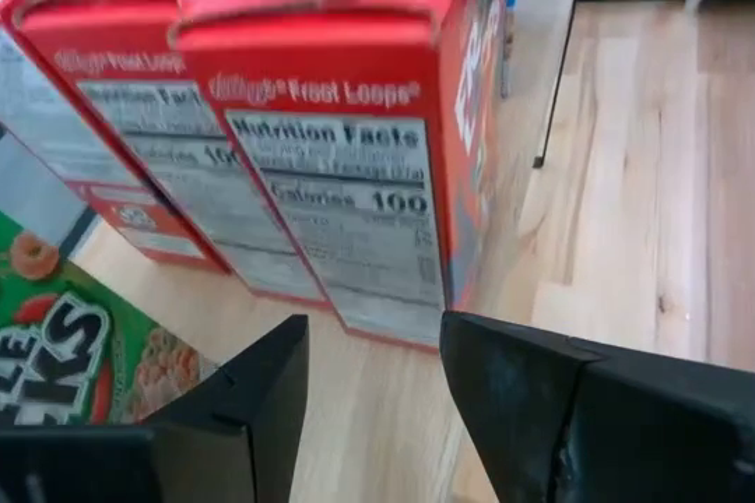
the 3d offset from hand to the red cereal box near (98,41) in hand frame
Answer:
Left 5.4 cm, up 6.4 cm, back 0.3 cm.
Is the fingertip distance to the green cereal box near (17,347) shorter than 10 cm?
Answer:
Yes.
